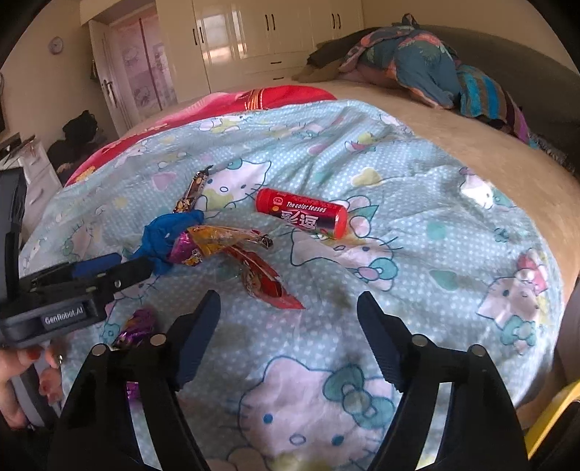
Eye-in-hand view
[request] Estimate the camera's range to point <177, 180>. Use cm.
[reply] about 26.6 centimeters
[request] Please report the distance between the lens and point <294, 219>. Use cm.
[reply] about 20.8 centimeters
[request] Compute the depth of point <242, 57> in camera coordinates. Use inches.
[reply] about 74.1 inches
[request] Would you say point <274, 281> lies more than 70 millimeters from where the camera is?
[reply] yes
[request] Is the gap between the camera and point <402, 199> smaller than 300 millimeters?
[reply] yes
